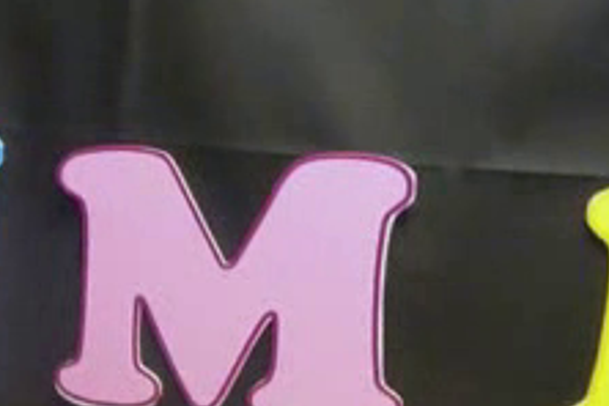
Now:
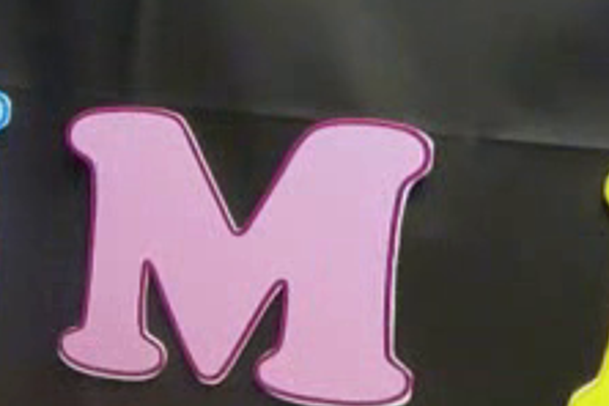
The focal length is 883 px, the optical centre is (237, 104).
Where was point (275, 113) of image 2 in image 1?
[261, 149]
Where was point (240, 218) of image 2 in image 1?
[228, 252]
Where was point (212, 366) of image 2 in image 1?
[206, 396]
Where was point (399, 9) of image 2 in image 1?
[379, 43]
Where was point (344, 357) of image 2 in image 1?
[334, 385]
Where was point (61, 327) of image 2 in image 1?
[57, 362]
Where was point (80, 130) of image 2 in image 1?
[71, 169]
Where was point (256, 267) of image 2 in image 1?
[246, 299]
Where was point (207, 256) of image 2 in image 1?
[197, 290]
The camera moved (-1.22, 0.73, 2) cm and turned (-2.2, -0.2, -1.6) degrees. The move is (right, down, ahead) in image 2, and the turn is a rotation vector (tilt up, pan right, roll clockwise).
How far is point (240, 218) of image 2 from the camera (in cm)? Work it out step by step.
Same point in image 1: (228, 252)
Lens distortion: too large to triangulate
Depth by eye ≈ 79.9 cm
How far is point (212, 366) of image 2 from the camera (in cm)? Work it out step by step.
Same point in image 1: (206, 396)
Lens distortion: too large to triangulate
Depth by eye ≈ 78.4 cm
